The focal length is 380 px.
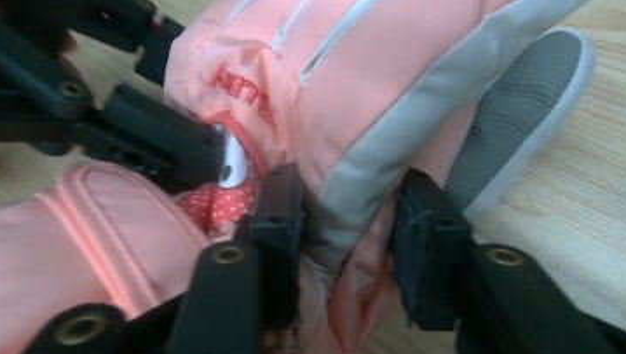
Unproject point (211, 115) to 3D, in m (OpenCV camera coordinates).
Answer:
(-0.027, -0.016, 0.102)

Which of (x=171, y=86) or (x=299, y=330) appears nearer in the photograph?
(x=299, y=330)

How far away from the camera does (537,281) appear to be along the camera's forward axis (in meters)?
0.062

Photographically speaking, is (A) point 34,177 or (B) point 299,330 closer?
(B) point 299,330

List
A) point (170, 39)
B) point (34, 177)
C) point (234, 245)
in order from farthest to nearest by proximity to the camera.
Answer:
point (34, 177) > point (170, 39) > point (234, 245)

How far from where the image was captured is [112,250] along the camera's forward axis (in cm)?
8.0

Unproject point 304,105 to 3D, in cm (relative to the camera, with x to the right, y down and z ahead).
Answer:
(-0.2, -1.6, 8.6)

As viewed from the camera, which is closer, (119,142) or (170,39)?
(119,142)

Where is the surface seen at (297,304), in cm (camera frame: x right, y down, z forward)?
(-0.3, 2.5, 7.6)

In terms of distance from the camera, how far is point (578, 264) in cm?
12.7

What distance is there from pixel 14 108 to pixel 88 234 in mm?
34

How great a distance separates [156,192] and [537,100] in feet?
0.395

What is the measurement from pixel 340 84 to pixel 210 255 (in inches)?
1.71

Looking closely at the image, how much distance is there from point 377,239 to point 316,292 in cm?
1.9

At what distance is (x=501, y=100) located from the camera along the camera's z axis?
0.131 m

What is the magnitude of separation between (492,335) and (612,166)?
115mm

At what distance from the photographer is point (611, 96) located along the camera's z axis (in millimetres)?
147

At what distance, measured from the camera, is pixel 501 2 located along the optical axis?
67mm

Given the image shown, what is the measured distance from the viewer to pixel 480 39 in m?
0.068

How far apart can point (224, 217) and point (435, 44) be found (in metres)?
0.062

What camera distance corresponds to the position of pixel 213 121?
100 millimetres

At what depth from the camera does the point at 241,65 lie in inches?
3.80

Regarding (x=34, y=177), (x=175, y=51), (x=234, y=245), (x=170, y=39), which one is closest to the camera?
(x=234, y=245)
